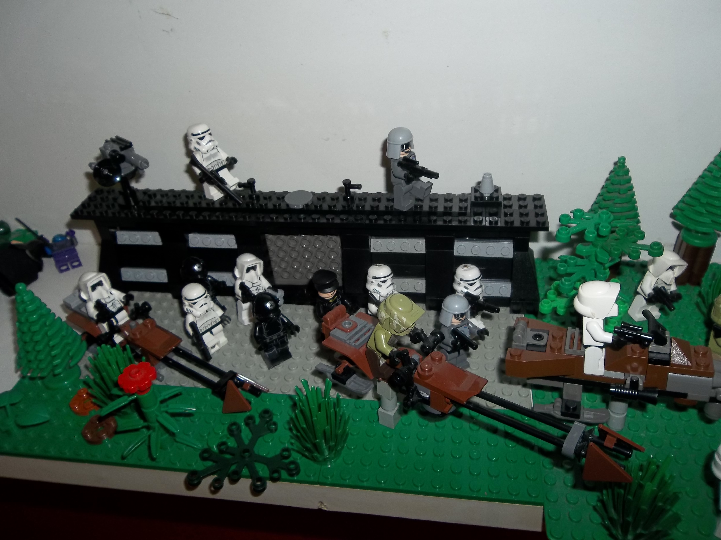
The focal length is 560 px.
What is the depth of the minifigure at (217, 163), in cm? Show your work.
Edge pixels: (204, 123), (215, 200)
Real span ≈ 4.5 cm
Span in pixels = √((215 − 204)² + (200 − 123)²) = 78 px
Distance = focal length × real span ÷ span in pixels = 560 × 4.5 ÷ 78 = 32.3 cm
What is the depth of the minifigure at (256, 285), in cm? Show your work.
Edge pixels: (247, 253), (247, 324)
Real span ≈ 4.2 cm
Span in pixels = 324 − 253 = 71 px
Distance = focal length × real span ÷ span in pixels = 560 × 4.2 ÷ 71 = 33.1 cm
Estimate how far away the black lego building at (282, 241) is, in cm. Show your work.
Edge pixels: (70, 217), (529, 241)
Real span ≈ 27.9 cm
Span in pixels = √((529 − 70)² + (241 − 217)²) = 460 px
Distance = focal length × real span ÷ span in pixels = 560 × 27.9 ÷ 460 = 34.0 cm
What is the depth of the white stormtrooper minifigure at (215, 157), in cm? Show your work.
Edge pixels: (198, 123), (235, 200)
Real span ≈ 5.0 cm
Span in pixels = √((235 − 198)² + (200 − 123)²) = 85 px
Distance = focal length × real span ÷ span in pixels = 560 × 5.0 ÷ 85 = 32.9 cm
